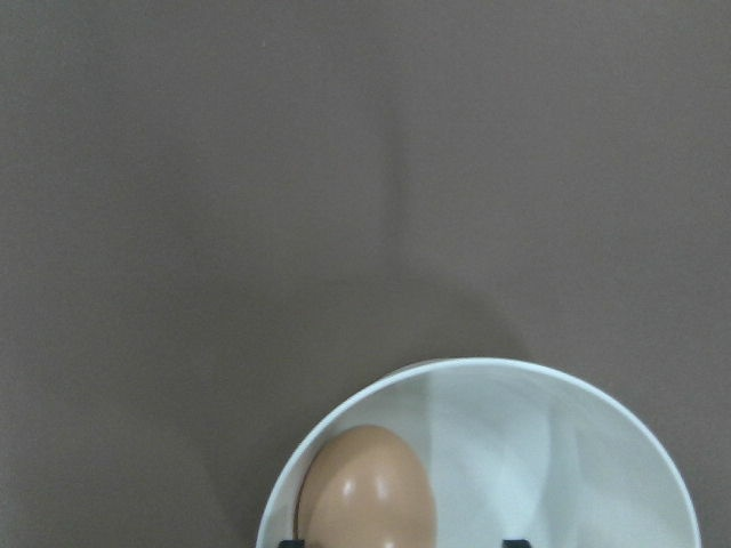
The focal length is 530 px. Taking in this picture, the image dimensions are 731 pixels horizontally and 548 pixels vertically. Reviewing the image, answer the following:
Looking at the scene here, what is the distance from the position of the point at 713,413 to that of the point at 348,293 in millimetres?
134

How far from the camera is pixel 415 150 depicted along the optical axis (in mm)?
178

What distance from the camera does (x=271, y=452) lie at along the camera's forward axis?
0.188 metres

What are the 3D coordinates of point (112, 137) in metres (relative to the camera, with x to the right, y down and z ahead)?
(-0.085, -0.047, 0.179)

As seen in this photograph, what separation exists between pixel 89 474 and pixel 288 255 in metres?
0.107

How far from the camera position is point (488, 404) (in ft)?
0.594

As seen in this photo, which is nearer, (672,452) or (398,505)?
(398,505)

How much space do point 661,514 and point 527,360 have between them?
0.059 m

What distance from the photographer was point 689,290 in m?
0.182

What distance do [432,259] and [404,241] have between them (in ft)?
0.037

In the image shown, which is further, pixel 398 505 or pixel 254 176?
pixel 254 176

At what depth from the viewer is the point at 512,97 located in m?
0.176

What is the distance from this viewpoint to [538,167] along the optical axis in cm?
17.8

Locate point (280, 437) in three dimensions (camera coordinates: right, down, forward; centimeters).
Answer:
(-3.0, 5.7, 18.8)

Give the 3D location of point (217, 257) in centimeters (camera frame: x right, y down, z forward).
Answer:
(-5.1, -0.7, 18.2)

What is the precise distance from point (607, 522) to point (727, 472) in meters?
0.057

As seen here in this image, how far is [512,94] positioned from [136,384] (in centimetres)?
16.3

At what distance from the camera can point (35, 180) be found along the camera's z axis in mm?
180

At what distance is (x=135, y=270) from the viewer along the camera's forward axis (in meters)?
0.183

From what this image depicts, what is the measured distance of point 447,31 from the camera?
0.573 feet
